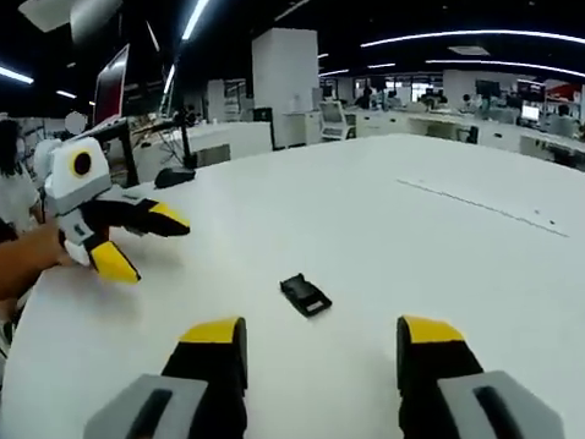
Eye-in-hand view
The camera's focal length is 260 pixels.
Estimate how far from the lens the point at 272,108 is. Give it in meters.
4.446 meters

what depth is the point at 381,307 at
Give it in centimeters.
16.9 centimeters

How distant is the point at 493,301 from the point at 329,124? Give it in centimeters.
339.4 centimeters

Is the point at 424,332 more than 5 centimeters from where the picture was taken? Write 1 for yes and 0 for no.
1

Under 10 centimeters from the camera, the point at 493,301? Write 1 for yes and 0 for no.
0

